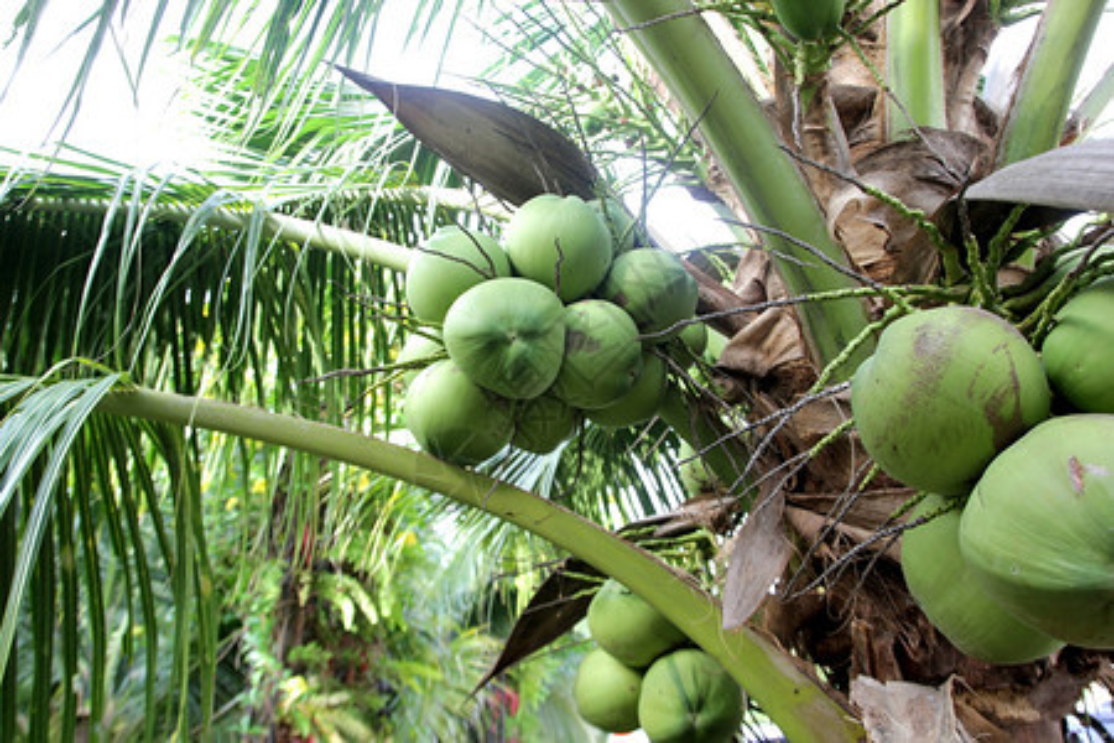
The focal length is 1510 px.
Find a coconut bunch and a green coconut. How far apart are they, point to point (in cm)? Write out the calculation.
Coconut bunch: at (540, 330), depth ≈ 221.9 cm
Green coconut: at (946, 397), depth ≈ 173.1 cm
Difference across the image ≈ 47.9 cm
Depth difference = 221.9 - 173.1 = 48.8 cm
Straight-line distance = sqrt(difference across the image^2 + depth difference^2) = sqrt(47.9^2 + 48.8^2) = 68.4 cm
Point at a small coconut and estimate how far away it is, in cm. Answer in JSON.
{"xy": [508, 335], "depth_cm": 219.5}
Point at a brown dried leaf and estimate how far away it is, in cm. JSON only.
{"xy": [486, 139], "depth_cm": 250.1}
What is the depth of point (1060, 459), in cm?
166.2
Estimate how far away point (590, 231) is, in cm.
233.0
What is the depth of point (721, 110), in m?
2.236
